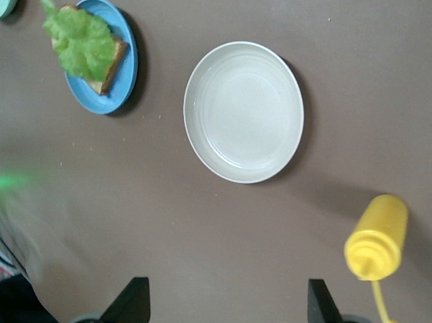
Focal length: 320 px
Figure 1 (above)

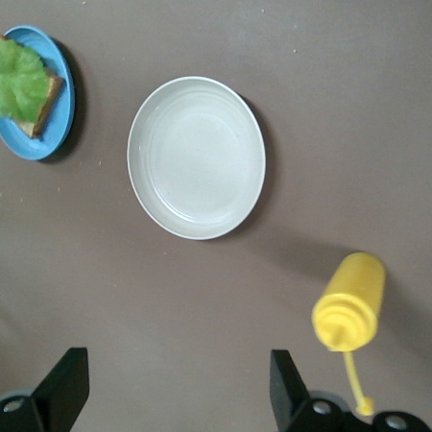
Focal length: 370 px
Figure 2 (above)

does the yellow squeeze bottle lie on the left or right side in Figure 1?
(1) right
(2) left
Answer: 1
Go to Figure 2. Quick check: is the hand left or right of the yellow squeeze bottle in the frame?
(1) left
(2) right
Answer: 1
